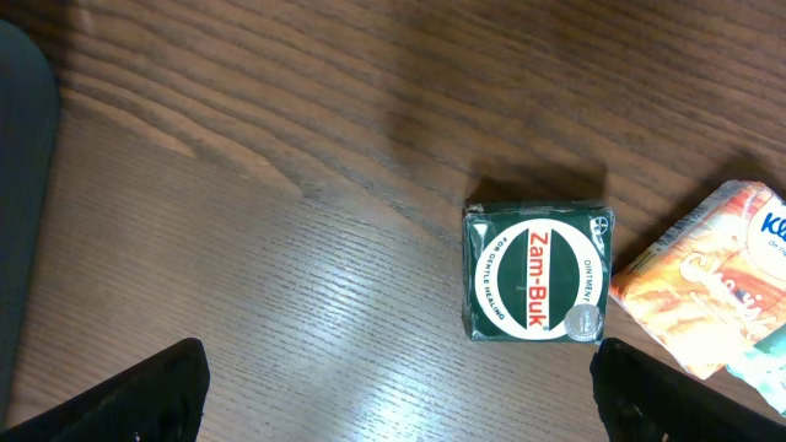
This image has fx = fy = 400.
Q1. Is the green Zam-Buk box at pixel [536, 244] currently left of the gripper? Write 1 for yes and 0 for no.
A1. 0

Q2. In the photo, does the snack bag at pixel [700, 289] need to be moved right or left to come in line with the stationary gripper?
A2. left

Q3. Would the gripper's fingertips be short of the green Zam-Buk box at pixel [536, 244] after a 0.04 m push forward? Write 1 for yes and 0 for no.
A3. 1

